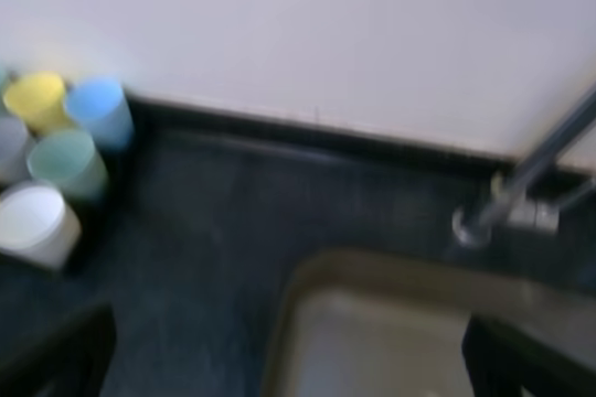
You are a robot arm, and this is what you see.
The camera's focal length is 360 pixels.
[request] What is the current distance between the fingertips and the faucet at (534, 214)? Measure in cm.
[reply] approximately 41.1 centimeters
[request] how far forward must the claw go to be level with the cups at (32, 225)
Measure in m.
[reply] approximately 0.238 meters
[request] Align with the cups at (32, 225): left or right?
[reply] left
